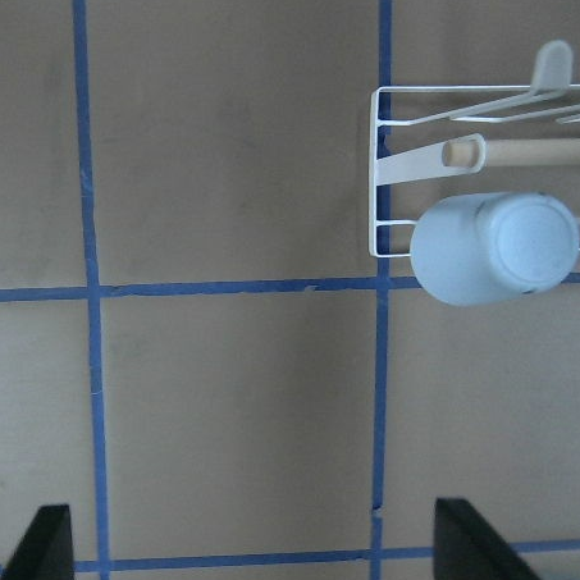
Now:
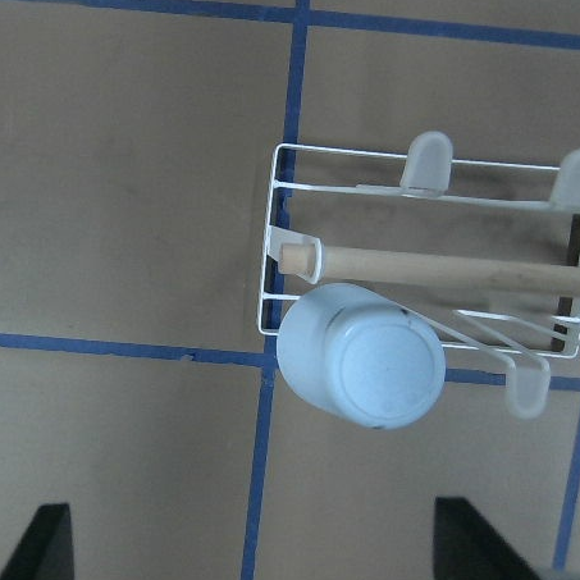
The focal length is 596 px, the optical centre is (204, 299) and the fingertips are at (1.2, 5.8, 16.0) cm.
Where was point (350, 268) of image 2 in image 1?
[507, 154]
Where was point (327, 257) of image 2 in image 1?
[487, 148]
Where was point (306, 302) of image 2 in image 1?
[437, 211]
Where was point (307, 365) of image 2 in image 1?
[454, 257]
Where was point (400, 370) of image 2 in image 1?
[543, 241]
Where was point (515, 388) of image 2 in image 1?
out of view
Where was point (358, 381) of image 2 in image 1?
[512, 255]
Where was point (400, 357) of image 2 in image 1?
[542, 231]
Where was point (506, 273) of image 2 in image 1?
out of view
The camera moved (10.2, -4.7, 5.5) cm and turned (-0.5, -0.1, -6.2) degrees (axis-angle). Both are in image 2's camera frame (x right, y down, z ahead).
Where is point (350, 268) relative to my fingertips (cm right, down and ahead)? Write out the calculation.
Same point in image 1: (507, 154)
Lens distortion: small
Corrected for the turn = (507, 154) rotated by (0.5, 0.1, 6.2) degrees = (523, 182)
Parallax in x = 523 - 350 = 173 px
Pixels from centre = 523 - 204 = 319 px
Depth = (focal length * move right - pixels from centre * move ahead) / parallax = (596 * 10.2 - 319 * 5.5) / 173 = (6079.2 - 1754.5) / 173 = 4324.7 / 173 = 25.0 cm
Right of the camera = (x - centre x) * depth / focal length = (350 - 204) * 25.0 / 596 = 6.1 cm
Down from the camera = (y - centre y) * depth / focal length = (268 - 299) * 25.0 / 596 = -1.3 cm
Offset = (right, down, depth) - fingertips = (6.1, -1.3, 25.0) - (1.2, 5.8, 16.0) = (4.9, -7.1, 9.0) cm
Between the fingers? no
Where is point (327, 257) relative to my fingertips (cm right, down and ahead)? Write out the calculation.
Same point in image 1: (487, 148)
Lens distortion: small
Corrected for the turn = (487, 148) rotated by (0.5, 0.1, 6.2) degrees = (504, 174)
Parallax in x = 504 - 327 = 177 px
Pixels from centre = 504 - 204 = 300 px
Depth = (focal length * move right - pixels from centre * move ahead) / parallax = (596 * 10.2 - 300 * 5.5) / 177 = (6079.2 - 1650) / 177 = 4429.2 / 177 = 25.0 cm
Right of the camera = (x - centre x) * depth / focal length = (327 - 204) * 25.0 / 596 = 5.2 cm
Down from the camera = (y - centre y) * depth / focal length = (257 - 299) * 25.0 / 596 = -1.8 cm
Offset = (right, down, depth) - fingertips = (5.2, -1.8, 25.0) - (1.2, 5.8, 16.0) = (4.0, -7.6, 9.0) cm
Between the fingers? no
